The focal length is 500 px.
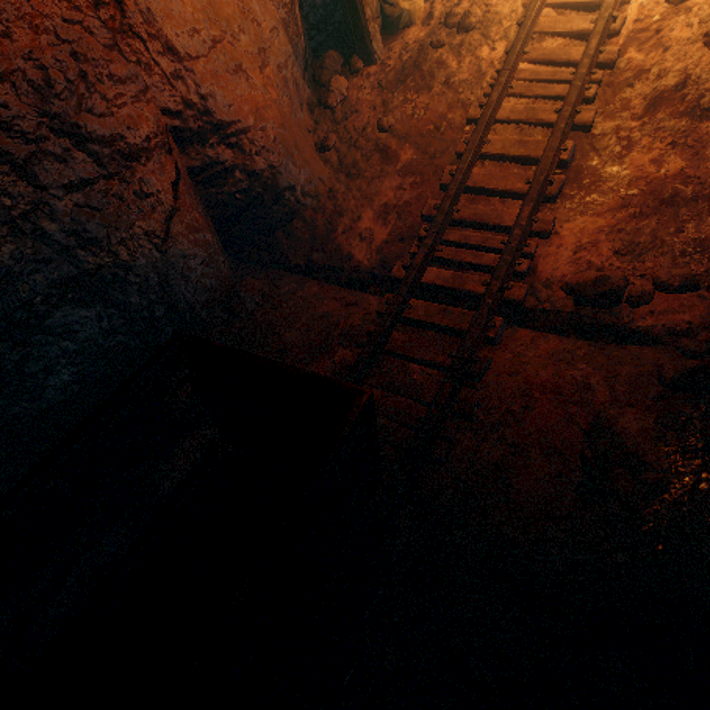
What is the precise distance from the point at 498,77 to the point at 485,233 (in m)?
1.75

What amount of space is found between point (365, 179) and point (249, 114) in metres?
1.32

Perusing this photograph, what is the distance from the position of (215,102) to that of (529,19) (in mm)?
3420

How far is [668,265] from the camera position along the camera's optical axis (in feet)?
13.6

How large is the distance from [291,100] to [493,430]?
14.4 feet

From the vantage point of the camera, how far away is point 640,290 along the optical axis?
4.07 m

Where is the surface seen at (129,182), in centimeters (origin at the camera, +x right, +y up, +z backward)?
(-183, 138, -413)

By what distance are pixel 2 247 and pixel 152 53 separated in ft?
6.08

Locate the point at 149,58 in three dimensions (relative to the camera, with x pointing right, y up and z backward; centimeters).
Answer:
(-158, 224, -401)

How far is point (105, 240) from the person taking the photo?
4.10 m

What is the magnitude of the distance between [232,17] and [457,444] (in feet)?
14.0

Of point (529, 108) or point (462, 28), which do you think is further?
point (462, 28)

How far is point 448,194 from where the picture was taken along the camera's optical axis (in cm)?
488

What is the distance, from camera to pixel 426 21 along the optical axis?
6.45m

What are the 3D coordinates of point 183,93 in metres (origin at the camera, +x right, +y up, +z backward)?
(-1.42, 2.14, -4.32)

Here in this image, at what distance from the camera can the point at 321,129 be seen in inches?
241

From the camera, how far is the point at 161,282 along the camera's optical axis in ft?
14.5

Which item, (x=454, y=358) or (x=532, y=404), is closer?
(x=532, y=404)

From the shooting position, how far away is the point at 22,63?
3.38 m

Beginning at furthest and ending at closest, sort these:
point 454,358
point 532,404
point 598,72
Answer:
1. point 598,72
2. point 454,358
3. point 532,404

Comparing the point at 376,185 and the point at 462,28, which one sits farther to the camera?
the point at 462,28

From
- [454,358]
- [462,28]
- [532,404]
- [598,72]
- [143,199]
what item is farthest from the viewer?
[462,28]

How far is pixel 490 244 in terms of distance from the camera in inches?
181
